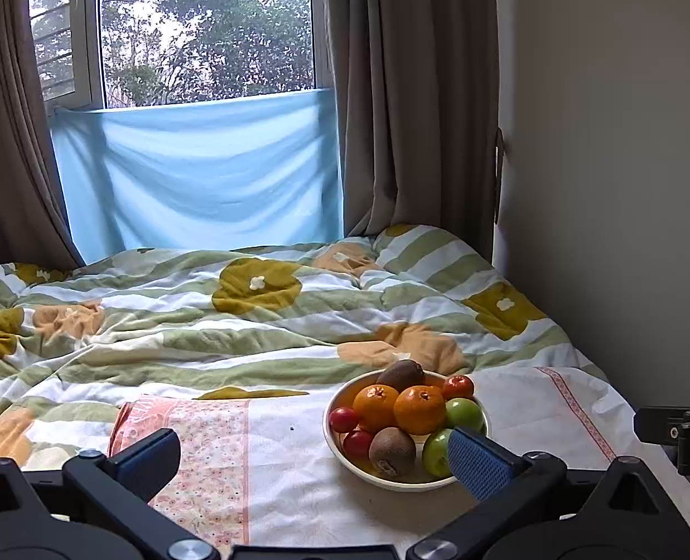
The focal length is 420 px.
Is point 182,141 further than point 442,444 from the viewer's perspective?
Yes

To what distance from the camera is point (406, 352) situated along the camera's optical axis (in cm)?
95.2

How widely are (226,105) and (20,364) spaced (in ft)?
3.894

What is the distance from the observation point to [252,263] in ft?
4.080

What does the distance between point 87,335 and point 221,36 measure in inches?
48.58

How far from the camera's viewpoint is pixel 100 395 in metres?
0.819

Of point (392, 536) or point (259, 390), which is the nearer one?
point (392, 536)

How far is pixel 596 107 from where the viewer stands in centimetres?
97.9

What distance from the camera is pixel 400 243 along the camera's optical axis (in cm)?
141.8

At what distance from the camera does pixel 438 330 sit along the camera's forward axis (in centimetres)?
100.4

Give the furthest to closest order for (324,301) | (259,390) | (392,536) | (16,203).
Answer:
(16,203), (324,301), (259,390), (392,536)

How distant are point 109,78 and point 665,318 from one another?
2.051 m

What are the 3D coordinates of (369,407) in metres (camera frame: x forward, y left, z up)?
(0.471, -0.030, -0.148)

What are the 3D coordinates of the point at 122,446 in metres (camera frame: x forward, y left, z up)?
(0.445, 0.284, -0.206)

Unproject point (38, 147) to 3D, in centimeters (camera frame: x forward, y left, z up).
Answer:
(123.3, 115.8, 56.8)

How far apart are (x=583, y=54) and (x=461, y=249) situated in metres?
0.775

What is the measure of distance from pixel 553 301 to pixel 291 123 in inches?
46.58

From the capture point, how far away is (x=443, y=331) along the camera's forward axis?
1.001 meters

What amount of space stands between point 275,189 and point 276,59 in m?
0.551

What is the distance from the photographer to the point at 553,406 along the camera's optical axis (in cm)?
53.0

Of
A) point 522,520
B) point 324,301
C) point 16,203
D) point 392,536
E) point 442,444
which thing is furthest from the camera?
point 16,203

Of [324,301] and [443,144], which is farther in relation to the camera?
[443,144]

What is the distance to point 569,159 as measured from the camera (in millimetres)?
1147
